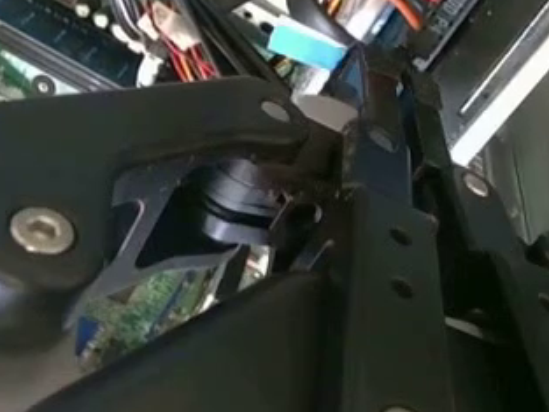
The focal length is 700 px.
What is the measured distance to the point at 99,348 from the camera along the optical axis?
17.80 inches

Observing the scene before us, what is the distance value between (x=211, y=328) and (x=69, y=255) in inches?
0.64

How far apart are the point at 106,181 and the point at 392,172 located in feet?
0.158

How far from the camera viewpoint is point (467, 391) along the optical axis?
0.081 meters

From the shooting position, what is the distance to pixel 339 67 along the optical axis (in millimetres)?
148

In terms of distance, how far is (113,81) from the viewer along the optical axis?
0.305 m

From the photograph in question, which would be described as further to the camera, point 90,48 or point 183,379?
point 90,48

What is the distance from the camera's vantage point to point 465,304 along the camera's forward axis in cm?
10.3

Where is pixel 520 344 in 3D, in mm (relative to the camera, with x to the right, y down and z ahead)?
(30, 17, 83)

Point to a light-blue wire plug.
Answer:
[309,41]

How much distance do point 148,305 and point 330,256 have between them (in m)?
0.357

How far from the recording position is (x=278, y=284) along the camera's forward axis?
0.276 ft

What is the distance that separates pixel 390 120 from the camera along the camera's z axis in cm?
12.6

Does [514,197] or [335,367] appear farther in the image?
[514,197]

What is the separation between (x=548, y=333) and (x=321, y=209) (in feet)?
0.122

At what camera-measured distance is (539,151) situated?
274 millimetres

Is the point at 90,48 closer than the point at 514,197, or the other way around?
the point at 514,197

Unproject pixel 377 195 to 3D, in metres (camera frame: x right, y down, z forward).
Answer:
(0.014, -0.002, 0.097)
